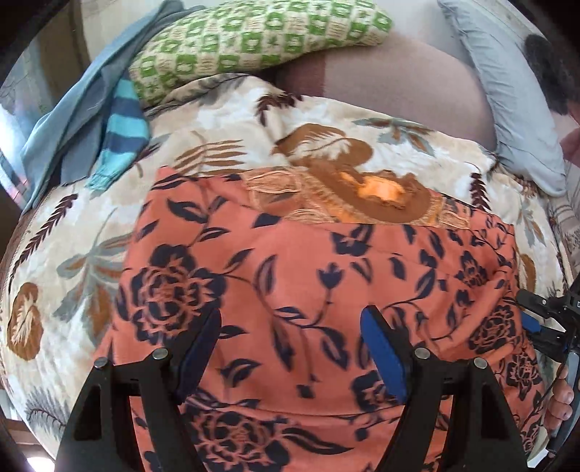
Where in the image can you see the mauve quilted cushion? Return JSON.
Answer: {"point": [405, 80]}
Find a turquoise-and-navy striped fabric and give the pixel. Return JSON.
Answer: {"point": [123, 134]}
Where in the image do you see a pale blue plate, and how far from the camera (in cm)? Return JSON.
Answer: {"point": null, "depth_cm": null}
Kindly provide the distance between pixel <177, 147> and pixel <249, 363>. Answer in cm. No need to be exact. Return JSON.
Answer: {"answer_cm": 29}
